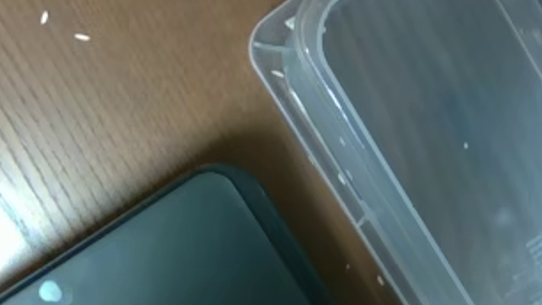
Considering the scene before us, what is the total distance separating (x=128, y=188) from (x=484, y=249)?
20.3 cm

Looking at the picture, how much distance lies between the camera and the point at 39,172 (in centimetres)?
29.4

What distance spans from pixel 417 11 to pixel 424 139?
68 millimetres

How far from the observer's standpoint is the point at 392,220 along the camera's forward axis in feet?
1.085

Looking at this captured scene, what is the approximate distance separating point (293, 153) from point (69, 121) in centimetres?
12.1

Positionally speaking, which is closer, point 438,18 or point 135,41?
point 135,41

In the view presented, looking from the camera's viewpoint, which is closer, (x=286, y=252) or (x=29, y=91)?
(x=29, y=91)

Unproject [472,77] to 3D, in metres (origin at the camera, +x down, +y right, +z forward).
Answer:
(-0.040, 0.107, 0.331)

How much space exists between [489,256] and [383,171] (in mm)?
81

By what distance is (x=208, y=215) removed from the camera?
31.2cm

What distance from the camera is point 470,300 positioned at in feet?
1.122

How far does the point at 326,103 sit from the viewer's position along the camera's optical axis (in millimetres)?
318

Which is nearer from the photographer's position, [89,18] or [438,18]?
[89,18]

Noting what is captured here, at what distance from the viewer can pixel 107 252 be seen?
30.4 centimetres

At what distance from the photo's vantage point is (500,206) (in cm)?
34.1

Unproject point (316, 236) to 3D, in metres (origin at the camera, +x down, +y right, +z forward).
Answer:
(0.047, 0.024, 0.324)

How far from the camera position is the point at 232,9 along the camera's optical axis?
30.5 cm

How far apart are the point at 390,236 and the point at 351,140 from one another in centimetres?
5.9

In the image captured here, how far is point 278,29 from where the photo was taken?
310 mm

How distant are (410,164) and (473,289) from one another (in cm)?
8.4

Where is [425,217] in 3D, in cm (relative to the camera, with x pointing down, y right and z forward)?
(3.7, 8.5, 33.4)
